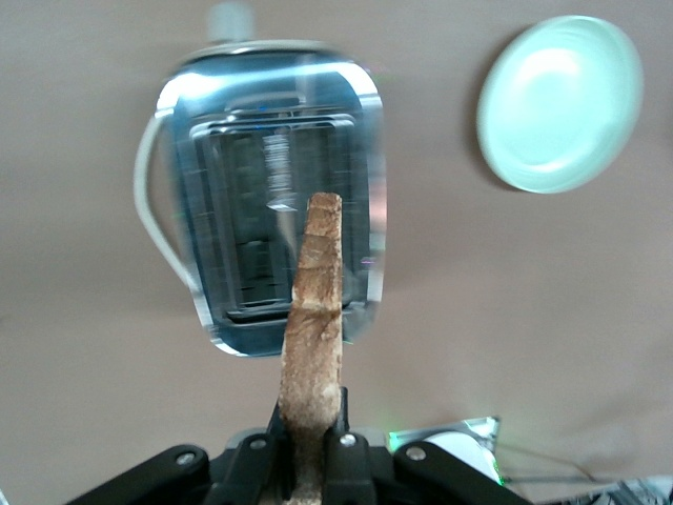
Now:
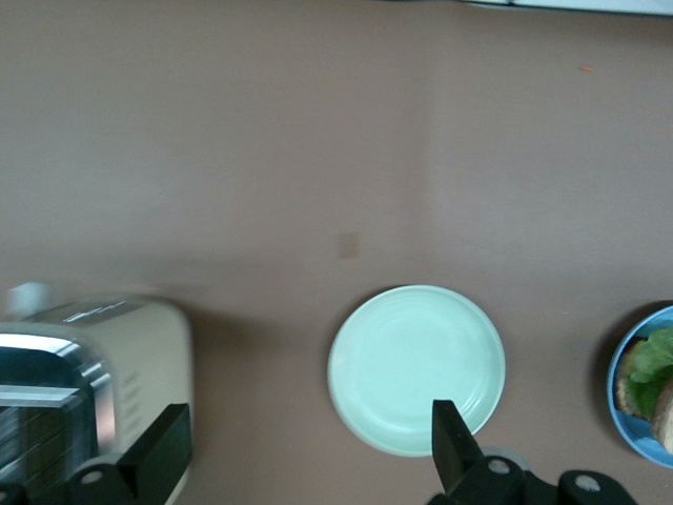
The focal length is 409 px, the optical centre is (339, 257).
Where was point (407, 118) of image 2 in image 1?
out of view
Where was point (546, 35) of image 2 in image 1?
out of view
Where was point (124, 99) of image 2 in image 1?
out of view
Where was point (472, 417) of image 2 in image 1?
[595, 151]
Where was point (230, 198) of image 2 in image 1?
out of view
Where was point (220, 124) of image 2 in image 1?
out of view
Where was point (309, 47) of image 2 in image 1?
out of view
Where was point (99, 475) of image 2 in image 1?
on the gripper
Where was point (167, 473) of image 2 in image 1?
on the gripper
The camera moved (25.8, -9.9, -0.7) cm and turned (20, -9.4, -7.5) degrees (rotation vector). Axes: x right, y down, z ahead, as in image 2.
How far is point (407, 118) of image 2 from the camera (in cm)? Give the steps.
Match in image 1: out of view, so can't triangulate
Depth ≈ 47.0 cm
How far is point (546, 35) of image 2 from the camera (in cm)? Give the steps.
Match in image 1: out of view, so can't triangulate
Depth ≈ 46.3 cm
